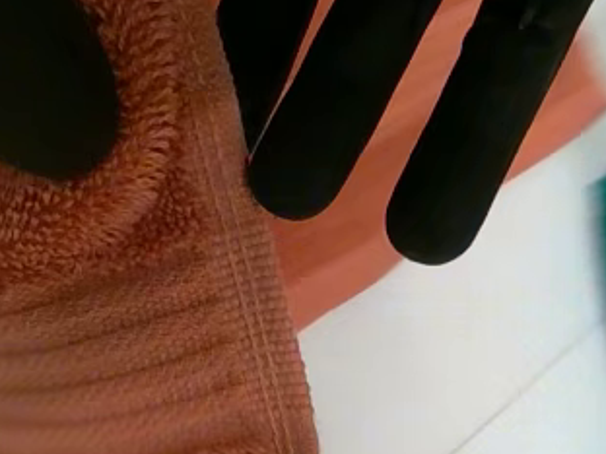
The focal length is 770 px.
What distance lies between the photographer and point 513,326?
0.32 m

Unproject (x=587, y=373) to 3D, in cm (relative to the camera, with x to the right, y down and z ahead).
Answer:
(12.2, 6.4, 34.8)

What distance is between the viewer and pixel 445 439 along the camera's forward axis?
0.934 feet

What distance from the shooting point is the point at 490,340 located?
12.03 inches

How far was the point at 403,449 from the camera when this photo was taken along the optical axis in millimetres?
270

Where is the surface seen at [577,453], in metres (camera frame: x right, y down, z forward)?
(0.116, 0.096, 0.340)

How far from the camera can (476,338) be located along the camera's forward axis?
0.986 ft

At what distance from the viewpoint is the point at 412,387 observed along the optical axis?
0.901 feet

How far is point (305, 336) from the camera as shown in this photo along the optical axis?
0.24 m

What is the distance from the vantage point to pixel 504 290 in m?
0.31

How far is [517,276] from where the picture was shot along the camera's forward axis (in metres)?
0.32
